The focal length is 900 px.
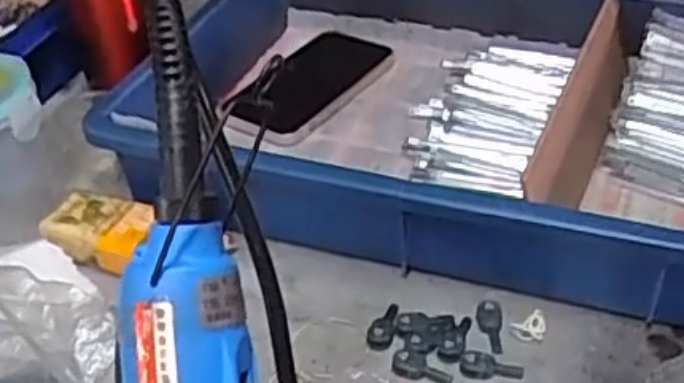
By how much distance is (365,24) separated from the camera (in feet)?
2.46

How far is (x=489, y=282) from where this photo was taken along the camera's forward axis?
53.3 centimetres

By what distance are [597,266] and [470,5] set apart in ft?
0.94

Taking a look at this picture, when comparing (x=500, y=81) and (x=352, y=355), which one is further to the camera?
(x=500, y=81)

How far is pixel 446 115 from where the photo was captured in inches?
24.97

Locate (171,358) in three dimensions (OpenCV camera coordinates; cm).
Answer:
(-4.9, 4.8, 26.0)

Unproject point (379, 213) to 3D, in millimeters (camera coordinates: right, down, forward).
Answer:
(22, 13, 517)

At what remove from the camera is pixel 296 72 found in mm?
771

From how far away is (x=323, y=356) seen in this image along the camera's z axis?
0.51 m

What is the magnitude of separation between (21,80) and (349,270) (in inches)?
9.07

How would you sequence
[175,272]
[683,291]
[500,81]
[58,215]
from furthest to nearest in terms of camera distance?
[500,81], [58,215], [683,291], [175,272]

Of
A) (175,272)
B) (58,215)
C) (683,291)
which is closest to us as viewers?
(175,272)

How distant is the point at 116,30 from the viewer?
0.67 metres

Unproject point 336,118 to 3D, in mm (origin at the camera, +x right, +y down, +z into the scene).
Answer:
(-4, -54, 674)

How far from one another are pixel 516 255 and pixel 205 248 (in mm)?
273

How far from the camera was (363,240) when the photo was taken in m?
0.55

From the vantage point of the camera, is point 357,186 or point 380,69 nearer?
point 357,186

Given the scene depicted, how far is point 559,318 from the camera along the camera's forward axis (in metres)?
0.52

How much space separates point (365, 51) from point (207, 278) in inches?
20.03

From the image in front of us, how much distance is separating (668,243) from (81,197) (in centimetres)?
35.9

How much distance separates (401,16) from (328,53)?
67mm

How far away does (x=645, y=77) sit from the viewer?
0.62 m

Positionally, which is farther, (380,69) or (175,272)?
(380,69)
